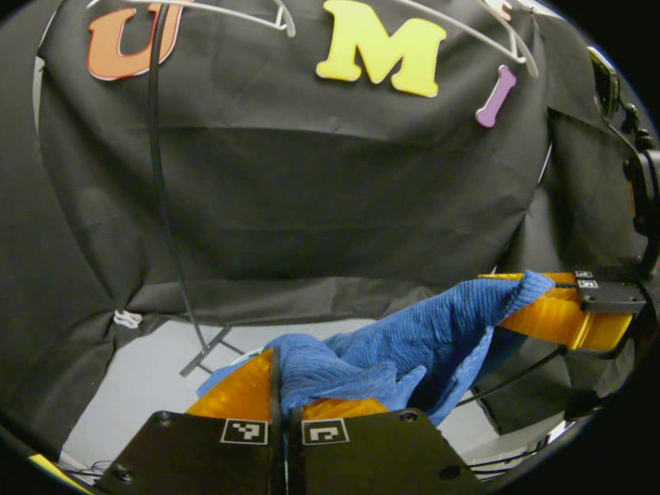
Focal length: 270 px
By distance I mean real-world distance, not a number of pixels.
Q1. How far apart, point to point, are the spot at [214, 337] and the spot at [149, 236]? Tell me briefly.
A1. Straight line: 516 mm.

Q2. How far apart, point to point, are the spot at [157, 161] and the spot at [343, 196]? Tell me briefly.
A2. Straight line: 481 mm.

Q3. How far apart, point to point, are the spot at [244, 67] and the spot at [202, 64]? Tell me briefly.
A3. Straight line: 97 mm.

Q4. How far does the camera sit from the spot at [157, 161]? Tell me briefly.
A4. Close to 388 mm.

